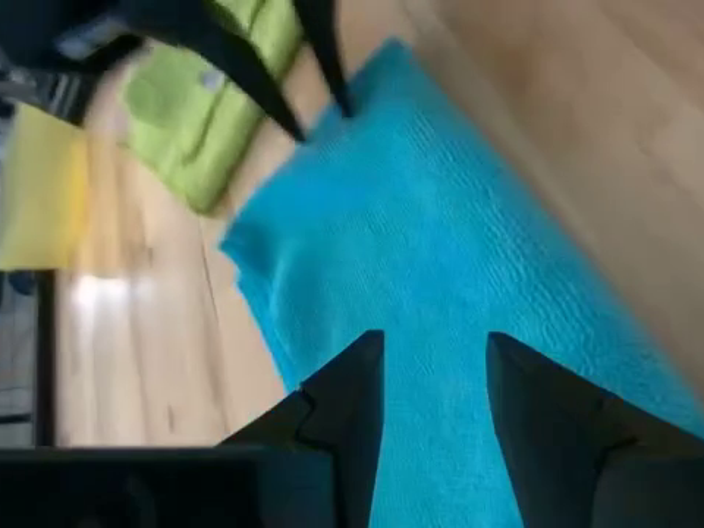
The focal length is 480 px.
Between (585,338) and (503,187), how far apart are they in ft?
0.202

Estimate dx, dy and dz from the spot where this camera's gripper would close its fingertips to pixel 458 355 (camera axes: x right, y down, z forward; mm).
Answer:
(20, 14, 65)

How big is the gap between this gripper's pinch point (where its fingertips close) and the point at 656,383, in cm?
6.9

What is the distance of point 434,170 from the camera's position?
0.193 metres

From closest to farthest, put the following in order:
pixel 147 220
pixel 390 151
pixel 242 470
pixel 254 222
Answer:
pixel 242 470 → pixel 390 151 → pixel 254 222 → pixel 147 220

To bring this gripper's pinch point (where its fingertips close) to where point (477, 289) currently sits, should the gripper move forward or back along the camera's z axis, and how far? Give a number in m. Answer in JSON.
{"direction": "forward", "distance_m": 0.063}

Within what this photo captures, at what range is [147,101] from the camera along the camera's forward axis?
0.400m

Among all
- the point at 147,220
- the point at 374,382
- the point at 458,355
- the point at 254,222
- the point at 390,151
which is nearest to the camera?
the point at 374,382

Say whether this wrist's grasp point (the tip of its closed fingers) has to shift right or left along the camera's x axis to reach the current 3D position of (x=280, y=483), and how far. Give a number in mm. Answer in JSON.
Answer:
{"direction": "left", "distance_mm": 25}

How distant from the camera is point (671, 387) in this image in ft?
0.402

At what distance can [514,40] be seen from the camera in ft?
0.581

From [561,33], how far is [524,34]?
1.5 centimetres

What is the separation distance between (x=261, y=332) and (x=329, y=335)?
0.049 meters

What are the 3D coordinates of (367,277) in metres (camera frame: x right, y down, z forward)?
(0.007, 0.006, 0.213)

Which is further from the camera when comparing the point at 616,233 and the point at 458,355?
the point at 458,355

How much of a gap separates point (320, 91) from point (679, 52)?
181mm

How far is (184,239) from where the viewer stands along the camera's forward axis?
1.221 ft

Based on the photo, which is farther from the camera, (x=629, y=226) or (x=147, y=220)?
(x=147, y=220)

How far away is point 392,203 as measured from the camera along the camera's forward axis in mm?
208

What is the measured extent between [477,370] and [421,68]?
134 millimetres

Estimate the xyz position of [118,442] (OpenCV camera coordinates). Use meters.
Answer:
(-0.196, 0.150, 0.415)

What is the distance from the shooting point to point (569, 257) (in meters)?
0.148

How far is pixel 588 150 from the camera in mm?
150

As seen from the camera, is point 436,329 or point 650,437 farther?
point 436,329

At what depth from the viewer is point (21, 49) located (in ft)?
0.615

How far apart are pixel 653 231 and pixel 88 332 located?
1.738 feet

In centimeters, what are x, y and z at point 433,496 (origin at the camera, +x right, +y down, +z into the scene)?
(3.0, 8.6, 17.2)
